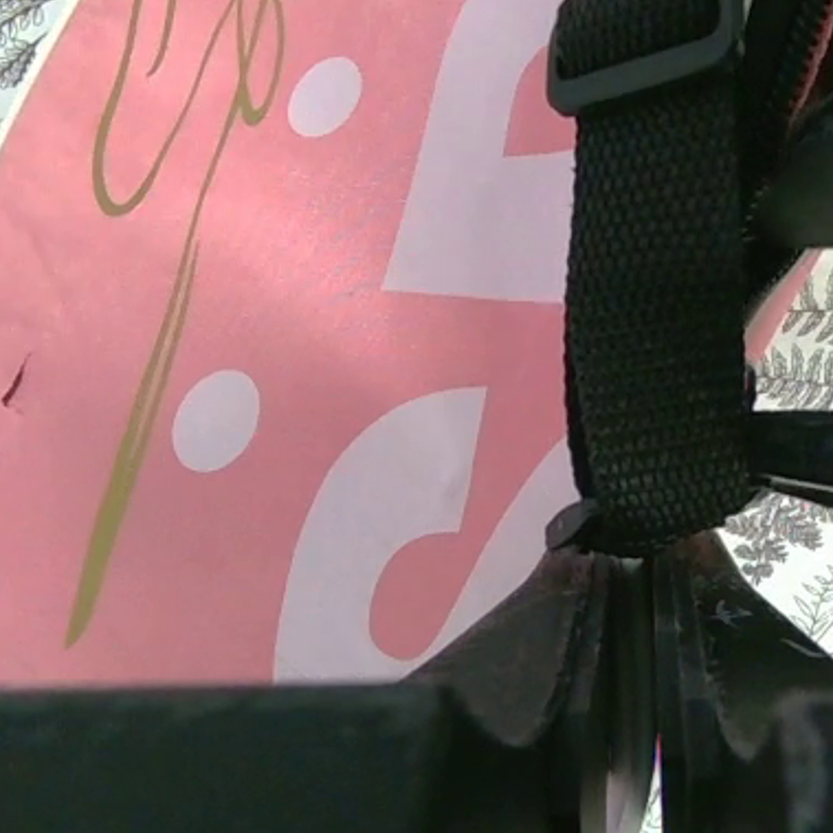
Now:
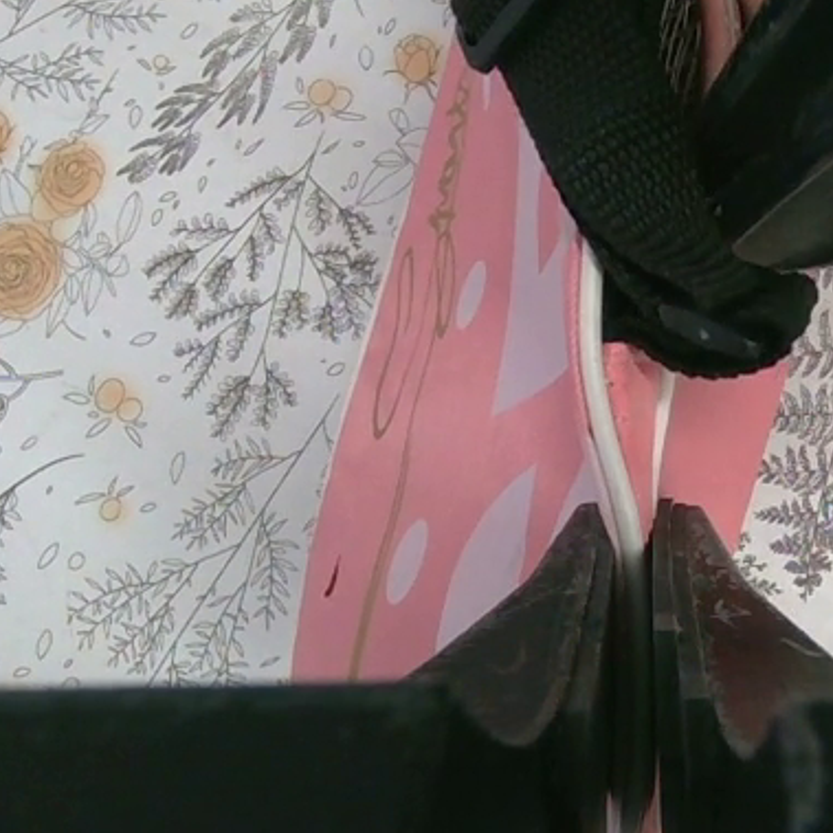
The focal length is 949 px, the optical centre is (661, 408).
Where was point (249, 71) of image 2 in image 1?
out of view
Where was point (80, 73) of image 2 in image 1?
out of view
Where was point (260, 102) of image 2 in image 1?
out of view
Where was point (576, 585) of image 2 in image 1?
on the gripper
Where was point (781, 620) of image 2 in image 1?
on the gripper
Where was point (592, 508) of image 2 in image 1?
moved
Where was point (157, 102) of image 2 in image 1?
out of view
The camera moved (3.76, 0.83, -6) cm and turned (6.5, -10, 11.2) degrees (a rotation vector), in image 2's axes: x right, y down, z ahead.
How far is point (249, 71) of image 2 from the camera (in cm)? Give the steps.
Same point in image 1: out of view, so can't triangulate
Depth by eye ≈ 36.2 cm
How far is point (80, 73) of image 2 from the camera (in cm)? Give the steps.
Same point in image 1: out of view, so can't triangulate
Depth by eye ≈ 36.7 cm
